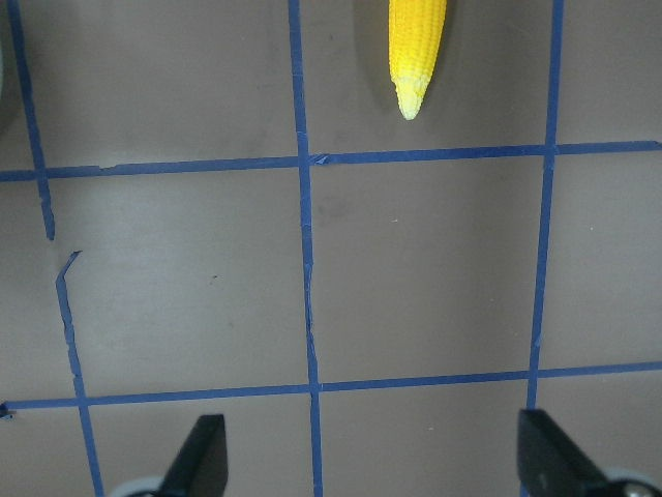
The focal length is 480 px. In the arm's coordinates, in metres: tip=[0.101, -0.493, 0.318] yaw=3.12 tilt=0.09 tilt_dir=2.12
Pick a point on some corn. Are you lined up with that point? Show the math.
Corn: pixel (415, 20)
Spot straight below the gripper: (331, 250)
Error right in the image ≈ 0.070 m
Error up in the image ≈ 0.199 m
Image right, in the arm's axes = (cos(yaw), sin(yaw)) = (cos(3.12), sin(3.12)) = (-1.000, 0.022)
Image up, in the arm's axes = (-sin(yaw), cos(yaw)) = (-0.022, -1.000)
Move = error right × image right + error up × image up = 0.070 × (-1.000, 0.022) + 0.199 × (-0.022, -1.000) = (-0.074, -0.197) m
New position = tip + move = (0.101, -0.493) + (-0.074, -0.197) = (0.027, -0.690) m
Length of the move = √((-0.074)² + (-0.197)²) = 0.210 m
Lined up (within 0.02 m)? 0.210 ≥ 0.02, so no
